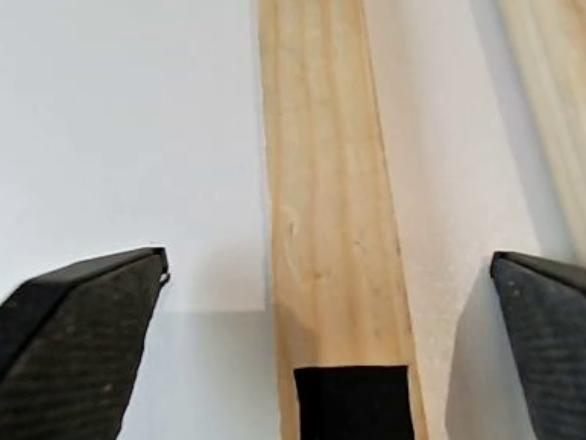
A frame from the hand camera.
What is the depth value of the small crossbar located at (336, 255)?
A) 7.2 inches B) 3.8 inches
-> B) 3.8 inches
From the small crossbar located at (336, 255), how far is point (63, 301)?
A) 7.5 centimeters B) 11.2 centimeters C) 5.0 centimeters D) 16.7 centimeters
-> C) 5.0 centimeters
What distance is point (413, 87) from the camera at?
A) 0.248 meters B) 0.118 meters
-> B) 0.118 meters
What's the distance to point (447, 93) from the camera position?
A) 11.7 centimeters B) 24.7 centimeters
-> A) 11.7 centimeters
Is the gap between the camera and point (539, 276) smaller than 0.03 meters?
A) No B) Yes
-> A) No
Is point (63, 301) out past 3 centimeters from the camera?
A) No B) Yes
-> B) Yes
